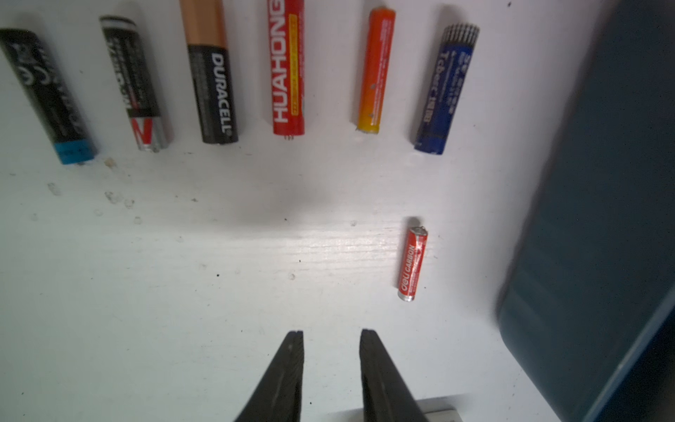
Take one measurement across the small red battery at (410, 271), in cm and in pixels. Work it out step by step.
True size ≈ 4.3 cm
Edges: (405, 301), (418, 226)
Apparent size = sqrt((418 - 405)^2 + (301 - 226)^2) = 76 px
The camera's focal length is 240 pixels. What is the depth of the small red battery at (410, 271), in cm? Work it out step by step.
Depth = focal length * true size / apparent size = 240 * 4.3 / 76 = 13.6 cm
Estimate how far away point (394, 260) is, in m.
0.140
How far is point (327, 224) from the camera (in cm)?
12.6
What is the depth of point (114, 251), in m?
0.116
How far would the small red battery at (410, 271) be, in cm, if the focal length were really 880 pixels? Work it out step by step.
Depth = focal length * true size / apparent size = 880 * 4.3 / 76 = 49.8 cm
